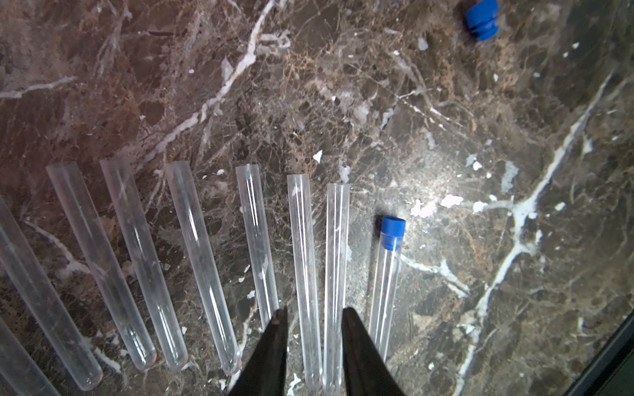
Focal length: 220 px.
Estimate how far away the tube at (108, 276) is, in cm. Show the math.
Real span ≈ 15.8 cm
Endpoints: (60, 162), (147, 368)
Apparent span = √((147 − 60)² + (368 − 162)²) = 224 px
Depth = focal length × real span / apparent span = 220 × 15.8 / 224 = 15.5 cm
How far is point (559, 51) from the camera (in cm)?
14.7
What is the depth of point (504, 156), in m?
0.154
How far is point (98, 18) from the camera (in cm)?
14.9
